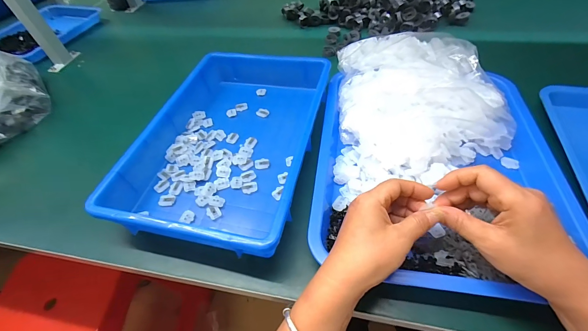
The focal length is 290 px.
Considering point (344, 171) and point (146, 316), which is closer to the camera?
point (344, 171)

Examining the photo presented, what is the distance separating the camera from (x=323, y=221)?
13.78 inches

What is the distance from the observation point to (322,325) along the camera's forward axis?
9.51 inches

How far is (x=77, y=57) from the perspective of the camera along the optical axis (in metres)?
0.741

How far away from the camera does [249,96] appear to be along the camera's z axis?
1.859 ft

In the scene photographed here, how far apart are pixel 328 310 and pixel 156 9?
3.373 feet

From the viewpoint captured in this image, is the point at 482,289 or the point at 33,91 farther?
the point at 33,91

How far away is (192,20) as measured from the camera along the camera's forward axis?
0.838 metres

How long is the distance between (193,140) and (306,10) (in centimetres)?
47.7

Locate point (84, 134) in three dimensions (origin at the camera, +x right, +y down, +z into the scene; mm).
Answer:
(-451, -66, 616)

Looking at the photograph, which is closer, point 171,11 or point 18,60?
point 18,60

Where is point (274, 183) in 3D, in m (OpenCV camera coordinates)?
(-0.029, 0.026, 0.417)

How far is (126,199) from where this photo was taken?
0.397 m

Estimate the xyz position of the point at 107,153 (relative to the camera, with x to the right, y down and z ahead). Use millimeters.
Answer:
(-395, -25, 607)

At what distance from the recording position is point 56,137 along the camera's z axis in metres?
0.602

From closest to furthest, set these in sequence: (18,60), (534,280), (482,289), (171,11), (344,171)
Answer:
(534,280) < (482,289) < (344,171) < (18,60) < (171,11)

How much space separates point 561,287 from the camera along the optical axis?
230 mm

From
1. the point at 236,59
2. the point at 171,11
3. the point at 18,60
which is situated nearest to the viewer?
the point at 236,59

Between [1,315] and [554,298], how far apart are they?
0.921 m

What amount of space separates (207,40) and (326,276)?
68.5 cm

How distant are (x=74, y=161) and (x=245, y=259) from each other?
47.4 centimetres

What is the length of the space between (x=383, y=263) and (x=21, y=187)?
66.2 centimetres

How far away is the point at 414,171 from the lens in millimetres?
374
